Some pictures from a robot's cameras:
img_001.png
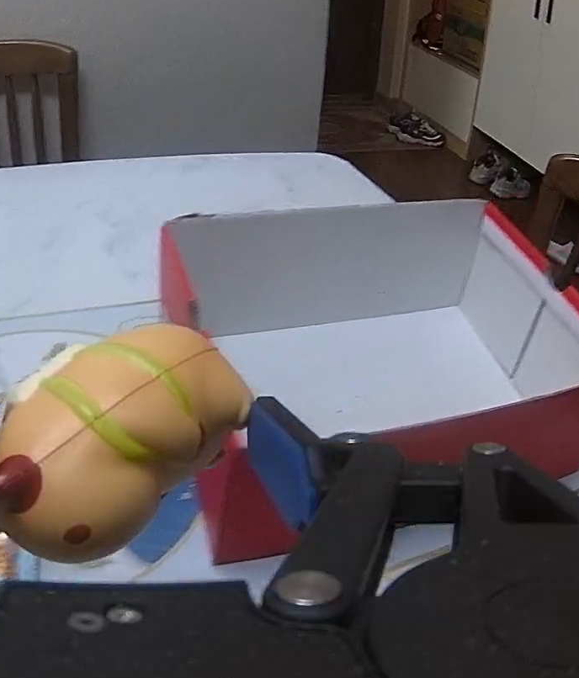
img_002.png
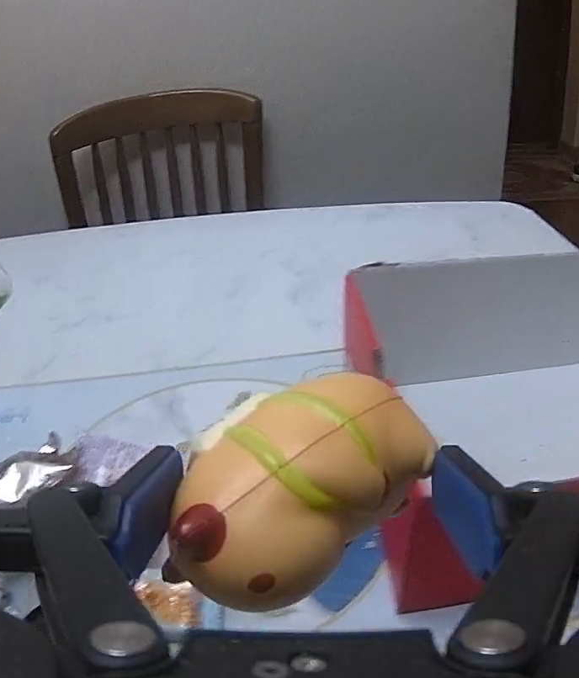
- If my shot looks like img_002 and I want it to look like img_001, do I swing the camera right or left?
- right
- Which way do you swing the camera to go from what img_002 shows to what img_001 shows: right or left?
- right
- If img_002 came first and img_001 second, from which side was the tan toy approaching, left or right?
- right
